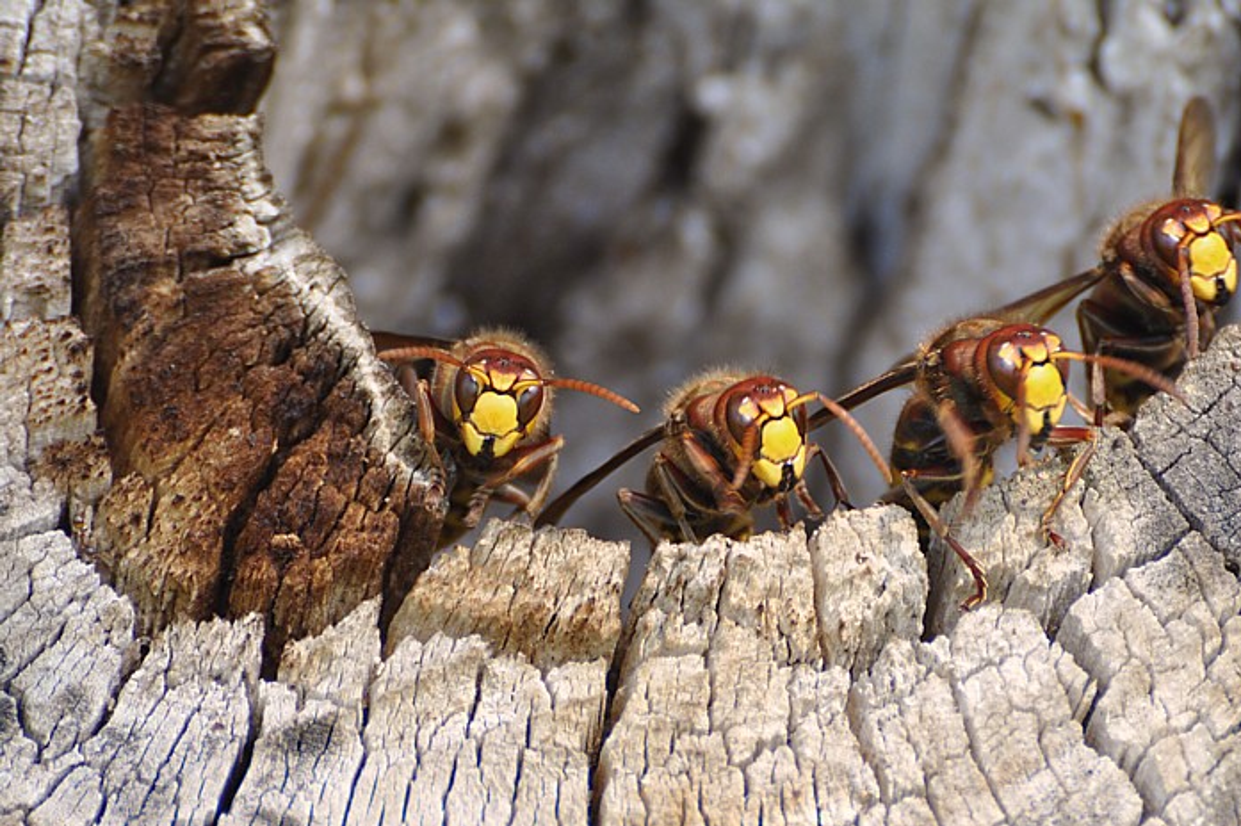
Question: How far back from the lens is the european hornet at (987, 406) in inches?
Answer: 4.5

